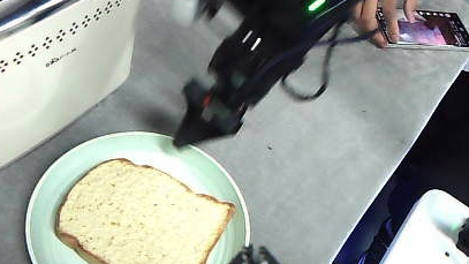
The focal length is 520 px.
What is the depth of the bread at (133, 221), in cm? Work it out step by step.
Real size ≈ 14.0 cm
Opposite edges: (70, 189), (205, 259)
Apparent size = sqrt((205 - 70)^2 + (259 - 189)^2) = 152 px
Depth = focal length * real size / apparent size = 520 * 14.0 / 152 = 47.9 cm
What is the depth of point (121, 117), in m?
0.568
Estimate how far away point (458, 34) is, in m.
0.833
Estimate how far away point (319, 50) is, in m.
0.723
